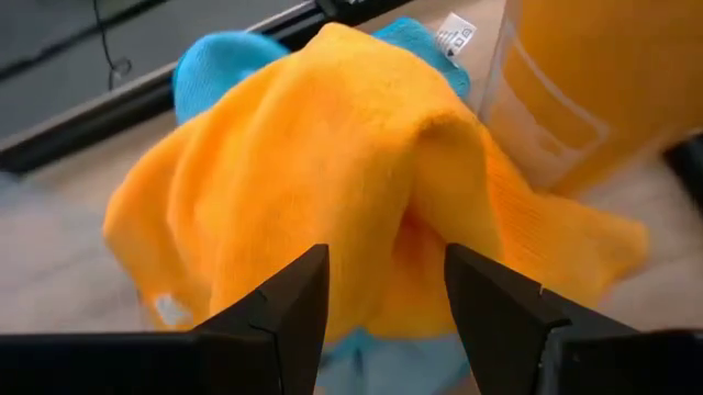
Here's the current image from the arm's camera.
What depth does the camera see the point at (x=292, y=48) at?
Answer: 0.262 meters
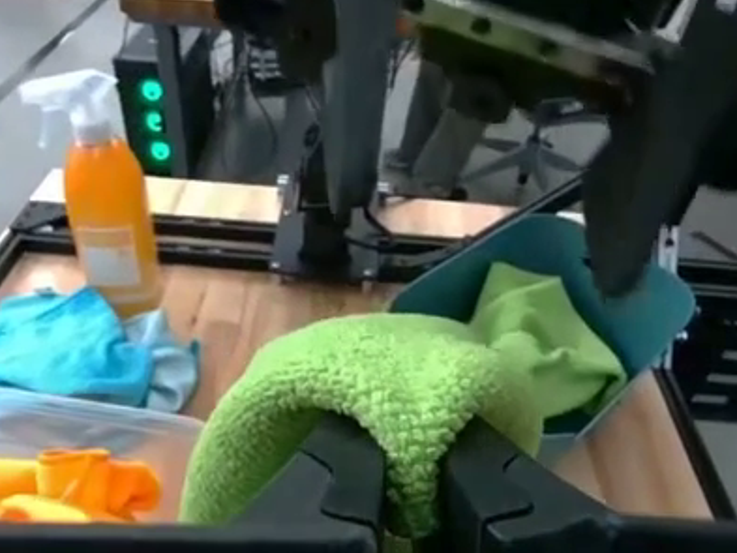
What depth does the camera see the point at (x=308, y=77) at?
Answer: 0.191 meters
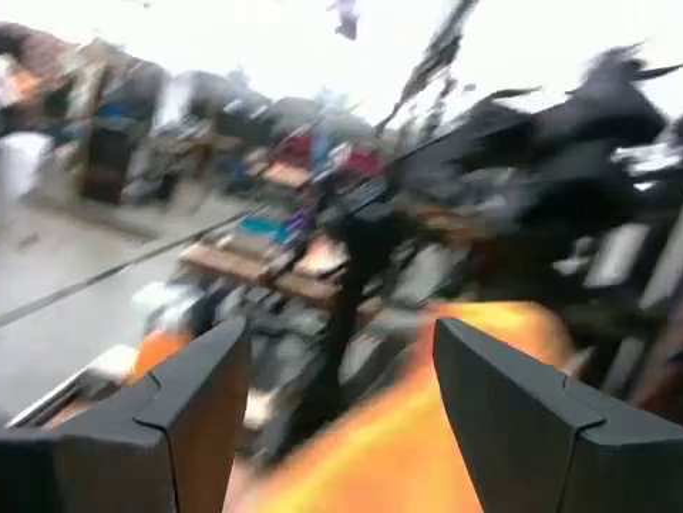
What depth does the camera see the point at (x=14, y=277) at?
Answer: 2.961 meters
